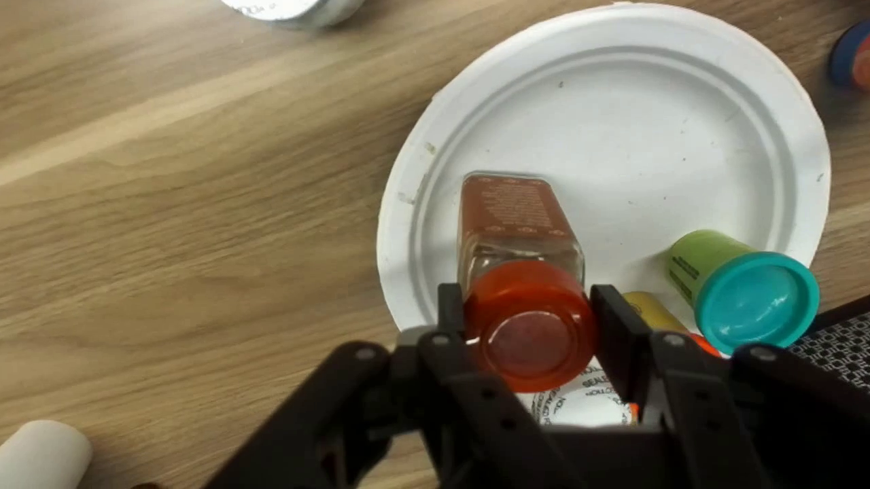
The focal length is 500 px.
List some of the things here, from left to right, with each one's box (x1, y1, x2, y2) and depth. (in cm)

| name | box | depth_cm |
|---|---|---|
| white cylinder | [0, 420, 92, 489] | 28.6 |
| white paper plate | [377, 4, 830, 329] | 23.7 |
| white cylinder | [529, 359, 636, 427] | 20.4 |
| green container teal lid | [695, 252, 820, 355] | 22.3 |
| black mesh object | [788, 310, 870, 394] | 26.6 |

